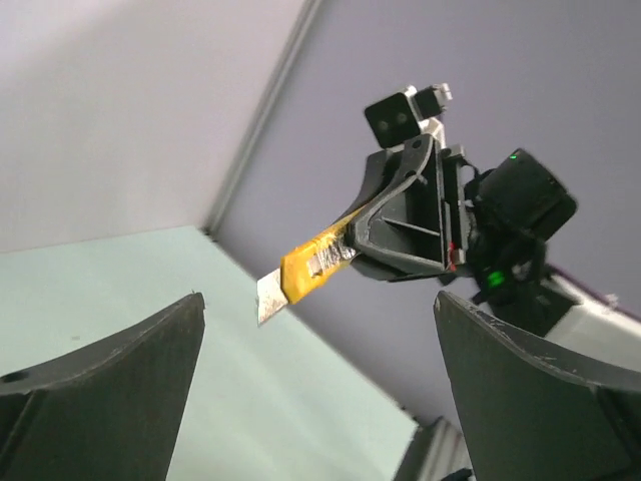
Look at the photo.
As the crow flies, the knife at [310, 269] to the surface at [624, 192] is 686 millimeters.
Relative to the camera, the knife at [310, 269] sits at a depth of 190 millimeters.
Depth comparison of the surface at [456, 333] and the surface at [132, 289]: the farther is the surface at [132, 289].
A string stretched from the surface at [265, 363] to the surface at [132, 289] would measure 280 millimeters.
